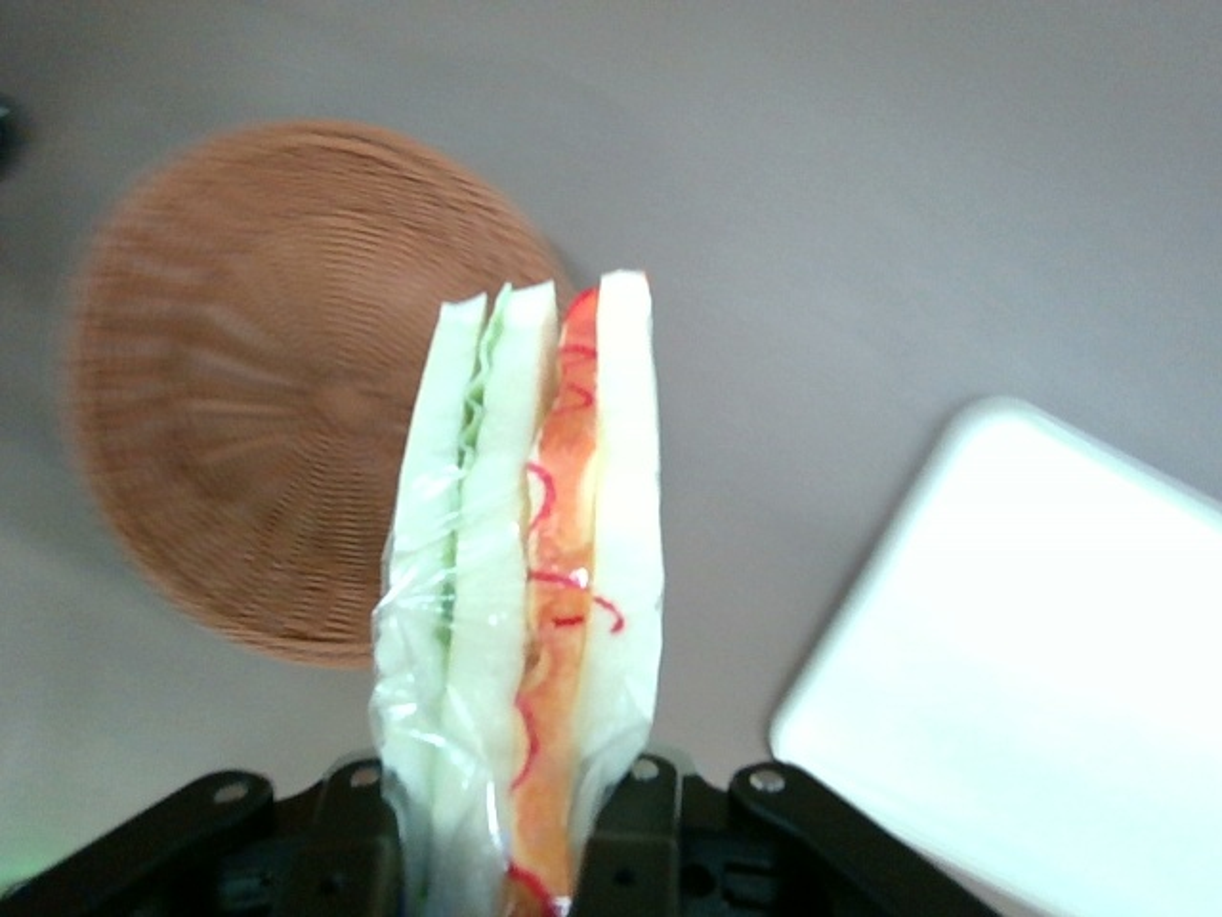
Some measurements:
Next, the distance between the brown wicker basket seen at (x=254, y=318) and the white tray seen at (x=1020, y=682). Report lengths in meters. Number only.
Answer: 0.506
